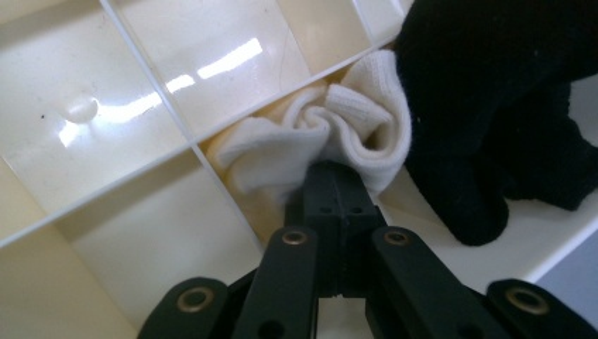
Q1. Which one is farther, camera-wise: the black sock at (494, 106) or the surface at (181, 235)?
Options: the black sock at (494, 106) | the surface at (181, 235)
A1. the surface at (181, 235)

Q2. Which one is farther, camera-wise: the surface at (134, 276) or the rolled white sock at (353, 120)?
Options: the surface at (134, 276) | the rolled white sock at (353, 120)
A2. the surface at (134, 276)

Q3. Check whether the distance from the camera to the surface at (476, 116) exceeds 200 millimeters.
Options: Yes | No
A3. No

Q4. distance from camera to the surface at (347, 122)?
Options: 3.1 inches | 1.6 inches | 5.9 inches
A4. 3.1 inches

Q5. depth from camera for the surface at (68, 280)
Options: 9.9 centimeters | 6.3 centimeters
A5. 9.9 centimeters

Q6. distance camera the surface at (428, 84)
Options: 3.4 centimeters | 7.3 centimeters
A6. 7.3 centimeters

